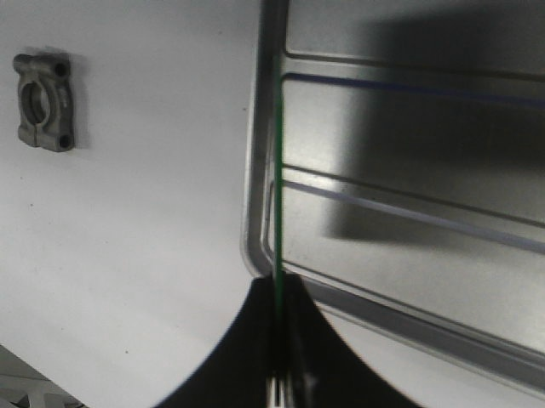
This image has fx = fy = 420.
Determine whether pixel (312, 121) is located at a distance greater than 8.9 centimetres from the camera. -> yes
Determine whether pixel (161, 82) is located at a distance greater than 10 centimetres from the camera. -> yes
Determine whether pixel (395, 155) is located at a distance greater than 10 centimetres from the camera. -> yes
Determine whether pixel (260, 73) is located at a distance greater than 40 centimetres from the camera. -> no
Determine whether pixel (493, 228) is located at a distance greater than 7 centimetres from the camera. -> yes
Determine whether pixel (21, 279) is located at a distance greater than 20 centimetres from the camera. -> yes
